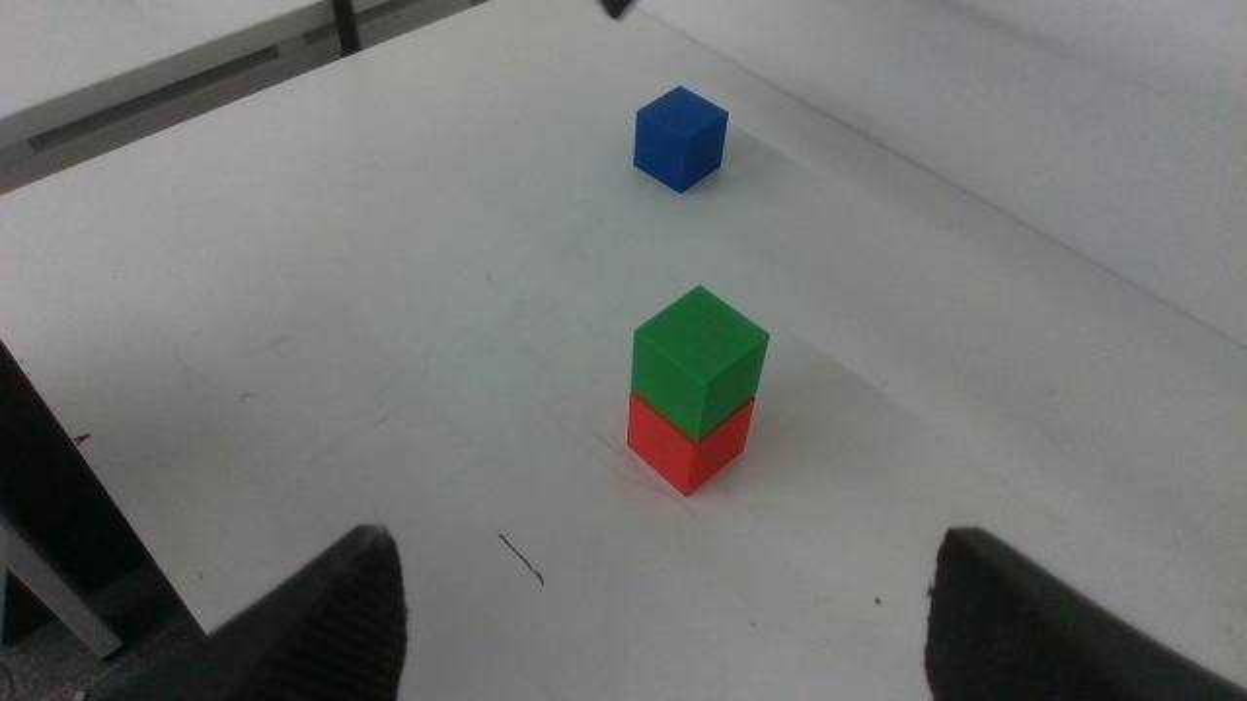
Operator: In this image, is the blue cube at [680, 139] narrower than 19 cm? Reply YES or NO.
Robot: YES
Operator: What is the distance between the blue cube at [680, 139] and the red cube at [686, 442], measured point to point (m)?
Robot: around 0.274 m
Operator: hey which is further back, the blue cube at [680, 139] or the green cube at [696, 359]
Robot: the blue cube
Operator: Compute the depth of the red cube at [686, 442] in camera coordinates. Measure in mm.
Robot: around 472 mm
